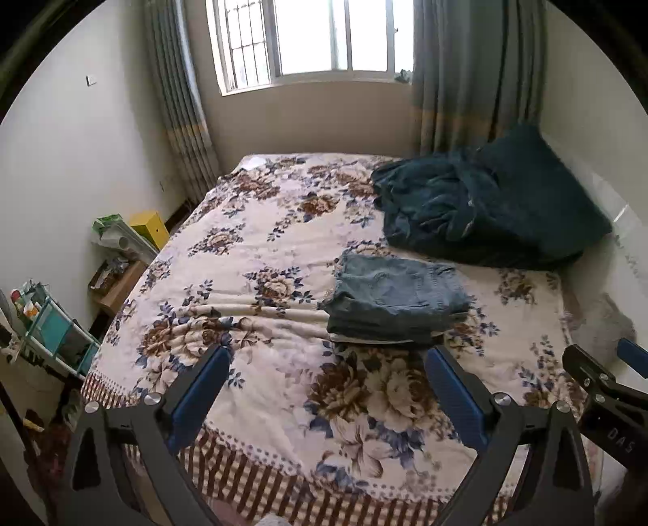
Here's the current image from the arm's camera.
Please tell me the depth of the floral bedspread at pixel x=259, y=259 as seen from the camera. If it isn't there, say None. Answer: Around 87.5 centimeters
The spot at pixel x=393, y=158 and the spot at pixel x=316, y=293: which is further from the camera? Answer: The spot at pixel x=393, y=158
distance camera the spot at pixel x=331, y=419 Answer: Around 51.1 centimeters
